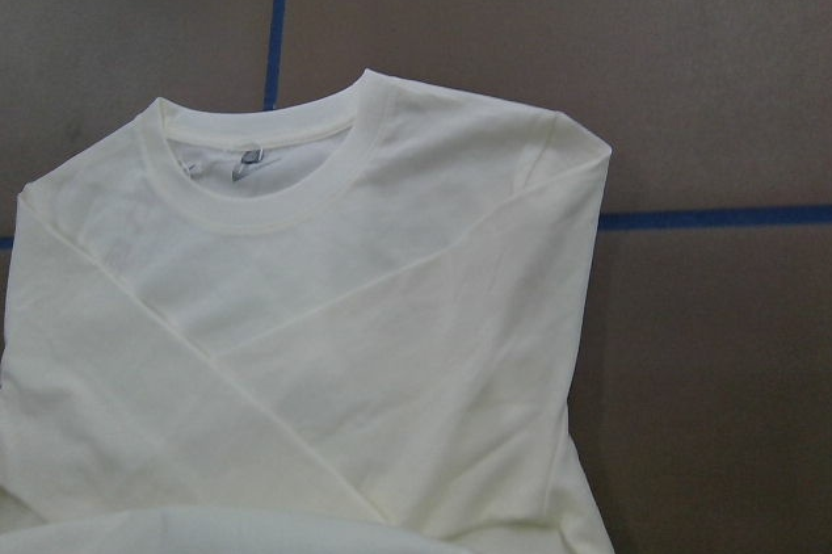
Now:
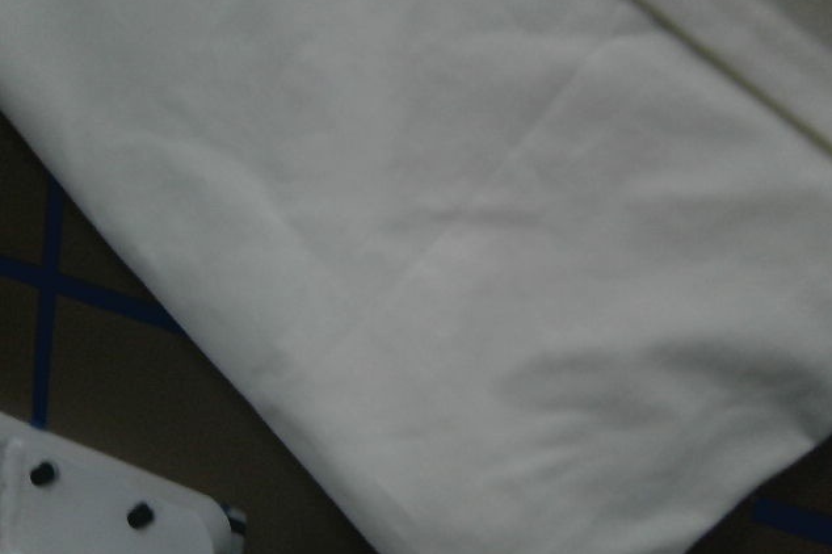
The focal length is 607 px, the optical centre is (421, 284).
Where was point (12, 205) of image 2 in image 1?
out of view
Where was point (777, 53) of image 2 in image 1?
out of view
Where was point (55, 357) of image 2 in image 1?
out of view
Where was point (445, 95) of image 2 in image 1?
out of view
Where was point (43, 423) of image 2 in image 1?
out of view
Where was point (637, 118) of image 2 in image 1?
out of view
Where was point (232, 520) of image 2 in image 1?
out of view
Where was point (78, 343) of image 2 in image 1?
out of view
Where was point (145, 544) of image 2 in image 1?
out of view
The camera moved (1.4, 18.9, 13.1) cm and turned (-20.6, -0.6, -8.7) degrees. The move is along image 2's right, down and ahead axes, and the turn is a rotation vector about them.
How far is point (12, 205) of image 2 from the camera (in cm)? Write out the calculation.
In image 1: out of view, so can't triangulate
Depth ≈ 29.0 cm
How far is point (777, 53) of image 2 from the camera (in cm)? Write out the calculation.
In image 1: out of view, so can't triangulate
Depth ≈ 18.3 cm
